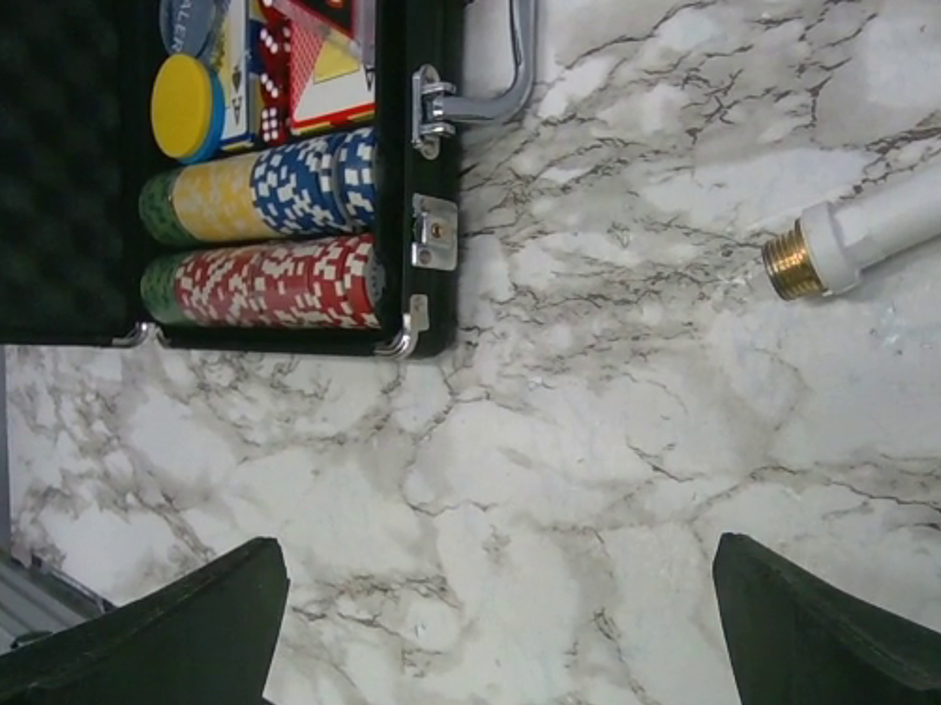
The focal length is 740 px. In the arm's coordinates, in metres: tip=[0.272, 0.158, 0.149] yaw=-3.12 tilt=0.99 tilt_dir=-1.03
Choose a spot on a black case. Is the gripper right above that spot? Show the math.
Black case: at (40, 149)
Where the gripper would land: (746, 488)
Gap right in the image ≈ -0.338 m
Gap up in the image ≈ 0.166 m
Image right, in the arm's axes = (cos(yaw), sin(yaw)) = (cos(-3.12), sin(-3.12)) = (-1.000, -0.022)
Image up, in the arm's axes = (-sin(yaw), cos(yaw)) = (0.022, -1.000)
Move = gap right × image right + gap up × image up = -0.338 × (-1.000, -0.022) + 0.166 × (0.022, -1.000) = (0.342, -0.159) m
Goal = tip + move = (0.272, 0.158) + (0.342, -0.159) = (0.614, -0.001) m
Distance to move = √(0.342² + (-0.159)²) = 0.377 m
Lined up (within 0.02 m)? 0.377 ≥ 0.02, so no
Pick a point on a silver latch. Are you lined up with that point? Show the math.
Silver latch: at (435, 216)
Where the gripper would land: (746, 488)
Gap right in the image ≈ -0.115 m
Gap up in the image ≈ 0.107 m
Image right, in the arm's axes = (cos(yaw), sin(yaw)) = (cos(-3.12), sin(-3.12)) = (-1.000, -0.022)
Image up, in the arm's axes = (-sin(yaw), cos(yaw)) = (0.022, -1.000)
Move = gap right × image right + gap up × image up = -0.115 × (-1.000, -0.022) + 0.107 × (0.022, -1.000) = (0.117, -0.104) m
Goal = tip + move = (0.272, 0.158) + (0.117, -0.104) = (0.389, 0.054) m
Distance to move = √(0.117² + (-0.104)²) = 0.157 m
Lined up (within 0.02 m)? 0.157 ≥ 0.02, so no
